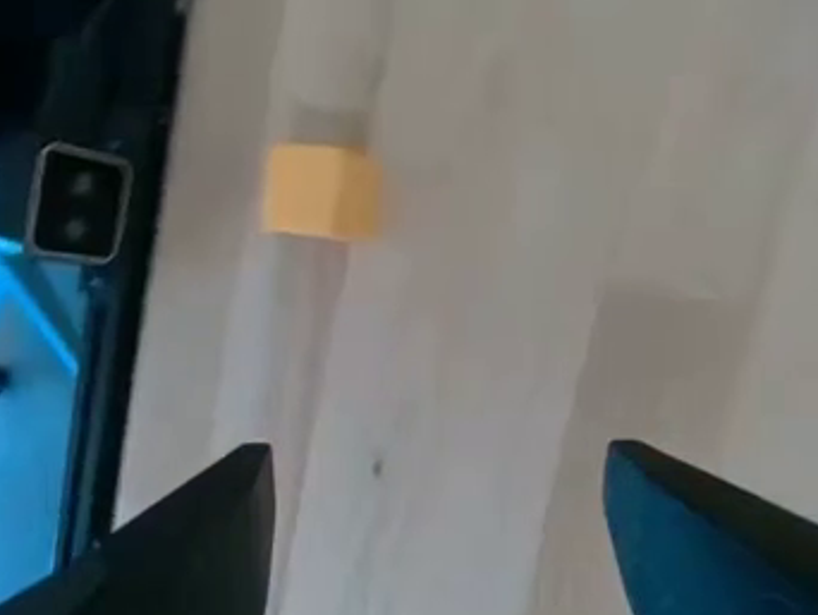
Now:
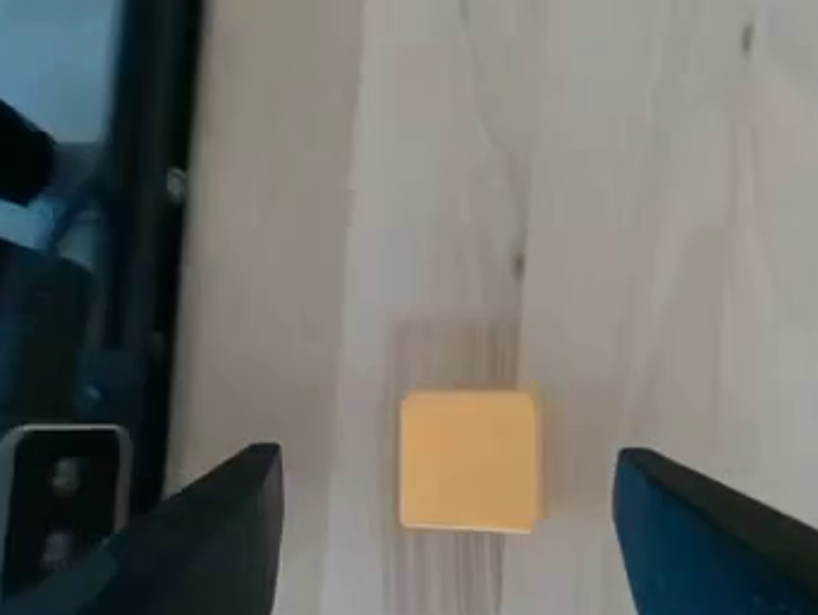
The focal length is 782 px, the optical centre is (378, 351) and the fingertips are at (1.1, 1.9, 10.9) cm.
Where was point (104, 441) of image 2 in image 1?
[113, 169]
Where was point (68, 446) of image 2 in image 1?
[86, 164]
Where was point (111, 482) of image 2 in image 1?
[115, 196]
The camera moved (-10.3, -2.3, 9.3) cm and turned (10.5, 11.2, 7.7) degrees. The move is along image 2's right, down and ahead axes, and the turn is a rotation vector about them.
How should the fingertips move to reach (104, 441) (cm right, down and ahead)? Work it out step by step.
Same point in image 1: (113, 169)
Lens distortion: small
Corrected for the turn = (113, 169) rotated by (-10.5, -11.2, -7.7) degrees = (-78, 356)
Disparity in x = -78 - 104 = -182 px
Pixels from centre = -78 - 378 = -456 px
Depth = (focal length * move right - pixels from centre * move ahead) / disparity = (782 * (-10.3) - (-456) * 9.3) / (-182) = (-8054.6 - (-4240.8)) / (-182) = -3813.8 / (-182) = 21.0 cm
Right of the camera = (x - centre x) * depth / focal length = (104 - 378) * 21.0 / 782 = -7.4 cm
Down from the camera = (y - centre y) * depth / focal length = (441 - 351) * 21.0 / 782 = 2.4 cm
Offset = (right, down, depth) - fingertips = (-7.4, 2.4, 21.0) - (1.1, 1.9, 10.9) = (-8.5, 0.5, 10.1) cm
Would the fingertips close on that exact spot? no
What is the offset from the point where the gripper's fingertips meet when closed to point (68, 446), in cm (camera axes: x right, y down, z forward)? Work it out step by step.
Same point in image 1: (86, 164)
Lens distortion: small
Corrected for the turn = (86, 164) rotated by (-10.5, -11.2, -7.7) degrees = (-110, 354)
Disparity in x = -110 - 68 = -178 px
Pixels from centre = -110 - 378 = -488 px
Depth = (focal length * move right - pixels from centre * move ahead) / disparity = (782 * (-10.3) - (-488) * 9.3) / (-178) = (-8054.6 - (-4538.4)) / (-178) = -3516.2 / (-178) = 19.8 cm
Right of the camera = (x - centre x) * depth / focal length = (68 - 378) * 19.8 / 782 = -7.8 cm
Down from the camera = (y - centre y) * depth / focal length = (446 - 351) * 19.8 / 782 = 2.4 cm
Offset = (right, down, depth) - fingertips = (-7.8, 2.4, 19.8) - (1.1, 1.9, 10.9) = (-8.9, 0.5, 8.9) cm
Would the fingertips close on that exact spot? no
